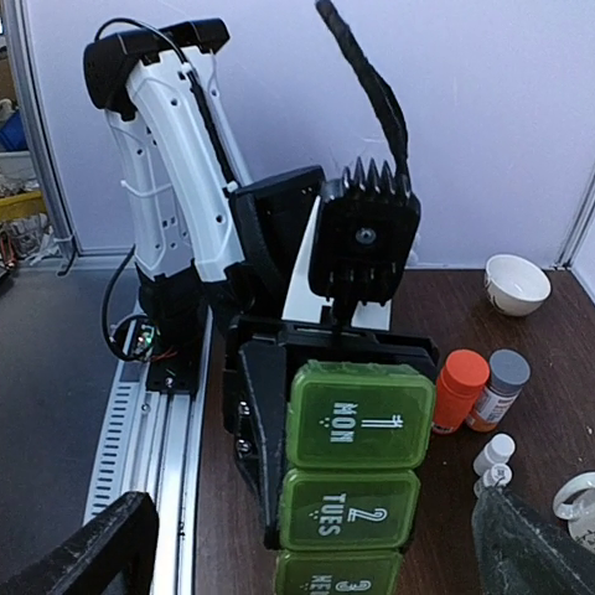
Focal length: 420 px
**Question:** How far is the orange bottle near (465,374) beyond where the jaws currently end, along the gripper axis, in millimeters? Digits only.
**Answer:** 294

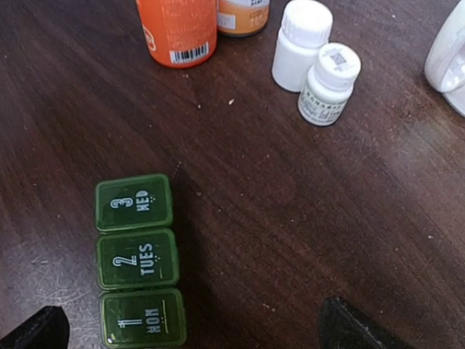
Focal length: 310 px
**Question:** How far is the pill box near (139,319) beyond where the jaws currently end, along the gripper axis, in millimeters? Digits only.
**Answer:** 26

